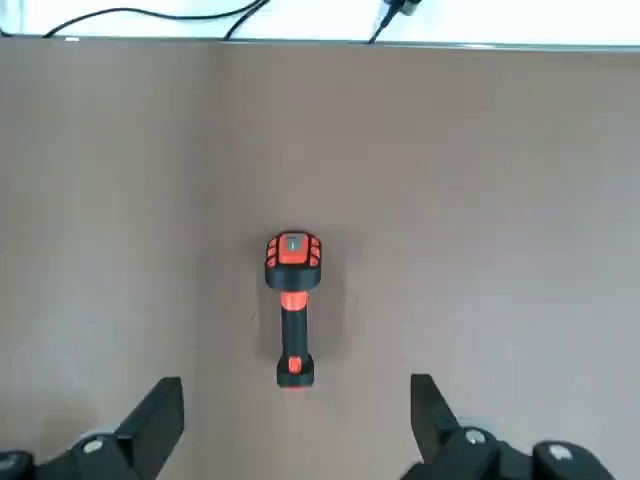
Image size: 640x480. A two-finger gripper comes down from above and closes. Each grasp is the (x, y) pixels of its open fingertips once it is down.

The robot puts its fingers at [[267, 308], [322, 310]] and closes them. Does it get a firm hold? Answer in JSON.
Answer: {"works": true}

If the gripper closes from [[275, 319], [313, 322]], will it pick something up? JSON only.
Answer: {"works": true}

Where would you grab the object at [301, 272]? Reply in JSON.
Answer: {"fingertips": [[273, 307], [315, 310]]}

